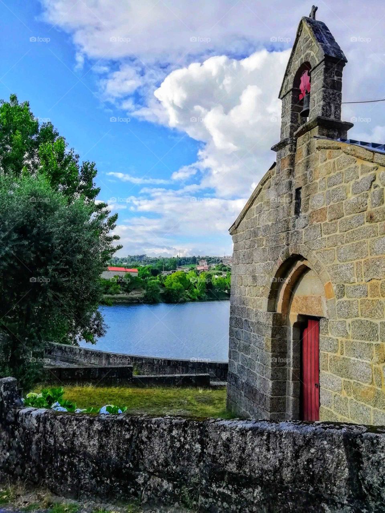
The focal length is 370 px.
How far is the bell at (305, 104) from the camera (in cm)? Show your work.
Opposite edges: (307, 93), (304, 117)
Real size ~ 38.5 cm
Apparent size = sqrt((307 - 304)**2 + (117 - 93)**2) = 24 px
Depth = focal length * real size / apparent size = 370 * 38.5 / 24 = 593.5 cm
